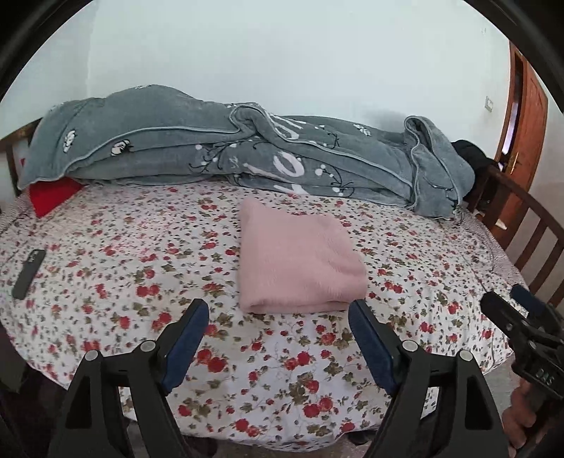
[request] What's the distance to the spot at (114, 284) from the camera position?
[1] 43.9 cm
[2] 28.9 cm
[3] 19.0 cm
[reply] [2]
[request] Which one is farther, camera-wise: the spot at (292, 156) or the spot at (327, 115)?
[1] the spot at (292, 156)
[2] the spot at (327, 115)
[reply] [2]
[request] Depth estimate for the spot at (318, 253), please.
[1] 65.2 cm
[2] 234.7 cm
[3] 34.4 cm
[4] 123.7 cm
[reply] [3]
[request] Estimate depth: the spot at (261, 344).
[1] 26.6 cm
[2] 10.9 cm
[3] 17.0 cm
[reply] [1]
